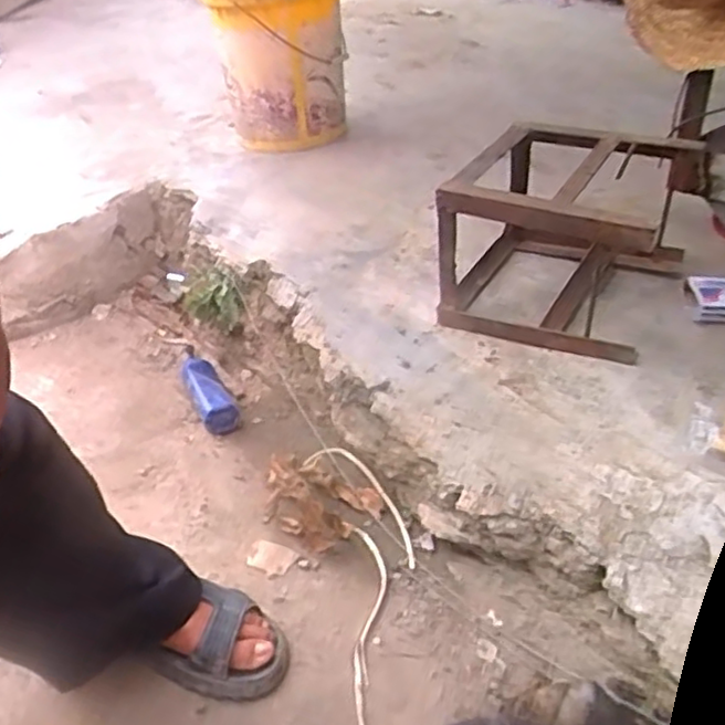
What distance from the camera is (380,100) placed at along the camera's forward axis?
220.7cm

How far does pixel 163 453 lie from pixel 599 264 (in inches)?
30.94

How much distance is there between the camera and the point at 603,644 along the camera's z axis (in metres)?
0.837

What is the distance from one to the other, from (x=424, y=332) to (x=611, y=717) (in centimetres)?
56.2

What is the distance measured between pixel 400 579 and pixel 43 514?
0.471m

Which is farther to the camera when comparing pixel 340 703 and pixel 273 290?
pixel 273 290

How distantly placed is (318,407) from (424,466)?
29.6 centimetres

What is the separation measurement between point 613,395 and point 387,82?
63.92 inches

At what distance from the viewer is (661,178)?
4.279 ft

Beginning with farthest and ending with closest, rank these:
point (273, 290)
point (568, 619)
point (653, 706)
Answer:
point (273, 290) → point (568, 619) → point (653, 706)

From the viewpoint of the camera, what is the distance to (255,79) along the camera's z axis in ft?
5.306

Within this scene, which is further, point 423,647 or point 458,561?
point 458,561

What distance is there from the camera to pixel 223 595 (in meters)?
0.889

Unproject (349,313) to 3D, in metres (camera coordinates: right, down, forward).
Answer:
(-0.021, -0.081, 1.186)

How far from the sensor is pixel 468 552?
3.219ft

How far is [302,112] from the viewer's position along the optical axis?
168.9 cm

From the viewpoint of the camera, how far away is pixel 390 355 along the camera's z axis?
3.600 feet

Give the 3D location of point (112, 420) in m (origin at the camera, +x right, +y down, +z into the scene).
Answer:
(-0.439, 0.102, 1.270)

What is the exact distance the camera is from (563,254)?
121.7 centimetres

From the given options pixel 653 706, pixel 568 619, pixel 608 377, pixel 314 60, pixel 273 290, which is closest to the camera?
pixel 653 706

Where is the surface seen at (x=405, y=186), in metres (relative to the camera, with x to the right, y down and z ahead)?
(0.093, -0.386, 1.584)

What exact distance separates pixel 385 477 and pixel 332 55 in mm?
1111
